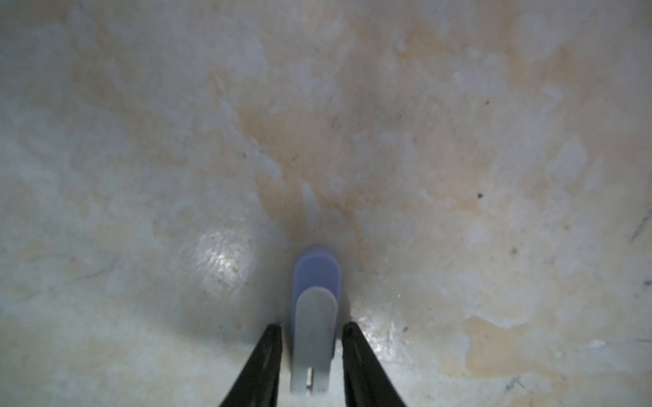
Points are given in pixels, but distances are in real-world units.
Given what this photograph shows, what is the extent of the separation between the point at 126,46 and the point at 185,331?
0.100m

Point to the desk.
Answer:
(458, 141)

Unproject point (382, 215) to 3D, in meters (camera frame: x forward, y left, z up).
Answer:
(0.089, -0.025, -0.004)

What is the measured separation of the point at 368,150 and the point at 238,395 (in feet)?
0.265

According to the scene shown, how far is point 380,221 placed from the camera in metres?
0.089

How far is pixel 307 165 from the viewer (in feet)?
0.277

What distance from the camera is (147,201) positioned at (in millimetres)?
84

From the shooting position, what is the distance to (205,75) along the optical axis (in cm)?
7.8

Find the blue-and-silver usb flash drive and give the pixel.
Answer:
(318, 271)

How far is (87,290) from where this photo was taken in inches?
3.51

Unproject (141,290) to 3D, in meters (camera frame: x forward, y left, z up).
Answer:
(0.090, 0.070, -0.032)

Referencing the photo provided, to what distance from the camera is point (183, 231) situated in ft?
0.285

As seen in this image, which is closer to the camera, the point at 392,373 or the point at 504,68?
the point at 504,68

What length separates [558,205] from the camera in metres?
0.091

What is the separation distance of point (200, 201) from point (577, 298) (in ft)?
0.532

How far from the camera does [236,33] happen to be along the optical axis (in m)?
0.076

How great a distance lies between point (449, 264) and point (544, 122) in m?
0.061
